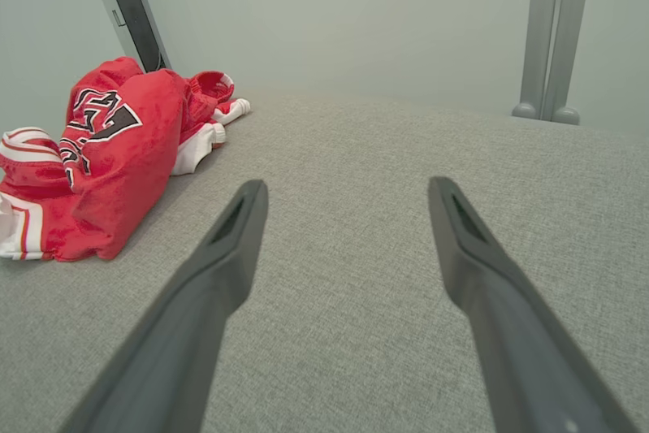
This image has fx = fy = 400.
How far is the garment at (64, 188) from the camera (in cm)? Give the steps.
Actual size ≈ 20.8 cm
Edge pixels: (2, 255), (174, 73)
Apparent size = √((174 - 2)² + (255 - 73)²) = 250 px
Distance = focal length × actual size / apparent size = 400 × 20.8 / 250 = 33.3 cm
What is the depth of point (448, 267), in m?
0.09
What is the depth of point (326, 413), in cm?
18.8
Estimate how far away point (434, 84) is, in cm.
76.9
